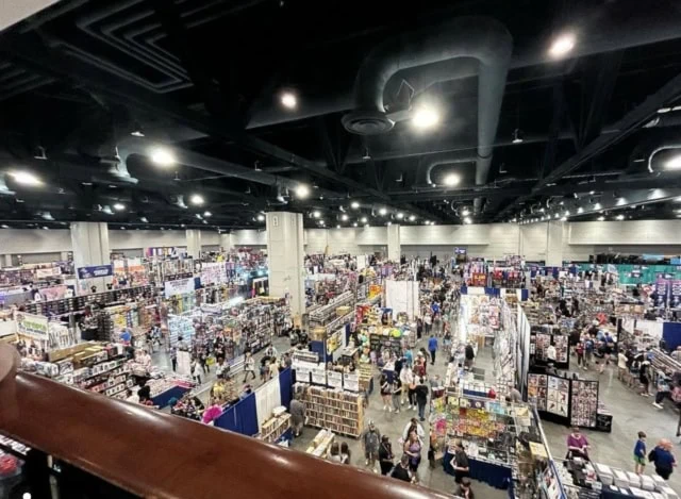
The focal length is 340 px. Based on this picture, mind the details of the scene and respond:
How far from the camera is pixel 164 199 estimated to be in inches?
570

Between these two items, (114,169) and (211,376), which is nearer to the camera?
(114,169)

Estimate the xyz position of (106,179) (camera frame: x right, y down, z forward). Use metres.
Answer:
(-5.22, -1.57, 7.50)

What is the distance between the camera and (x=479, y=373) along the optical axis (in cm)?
1008

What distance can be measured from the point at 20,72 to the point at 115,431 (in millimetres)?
5149

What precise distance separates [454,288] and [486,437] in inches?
607

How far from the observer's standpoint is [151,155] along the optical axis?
215 inches

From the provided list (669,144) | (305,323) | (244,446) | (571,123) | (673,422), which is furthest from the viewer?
(305,323)

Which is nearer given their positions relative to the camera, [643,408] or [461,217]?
[643,408]

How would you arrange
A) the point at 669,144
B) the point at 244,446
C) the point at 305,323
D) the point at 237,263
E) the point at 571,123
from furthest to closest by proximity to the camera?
1. the point at 237,263
2. the point at 305,323
3. the point at 669,144
4. the point at 571,123
5. the point at 244,446

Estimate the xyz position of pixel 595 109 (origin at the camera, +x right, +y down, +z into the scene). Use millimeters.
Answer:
(3244, -1788, 4270)

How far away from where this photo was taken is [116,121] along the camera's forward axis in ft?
16.3

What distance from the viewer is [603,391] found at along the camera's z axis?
10.9m

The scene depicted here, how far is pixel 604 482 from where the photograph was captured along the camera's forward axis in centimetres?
571

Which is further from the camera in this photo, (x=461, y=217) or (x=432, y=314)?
(x=461, y=217)

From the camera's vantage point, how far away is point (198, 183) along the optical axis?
416 inches

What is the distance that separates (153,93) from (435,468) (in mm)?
8533

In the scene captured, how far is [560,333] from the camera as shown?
40.1 ft

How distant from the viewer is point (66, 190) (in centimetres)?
1080

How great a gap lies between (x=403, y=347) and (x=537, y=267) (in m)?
16.6

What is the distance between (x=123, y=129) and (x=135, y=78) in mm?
1432

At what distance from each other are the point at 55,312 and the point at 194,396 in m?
11.0

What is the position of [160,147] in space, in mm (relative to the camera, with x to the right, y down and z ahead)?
(-2863, -1621, 5324)
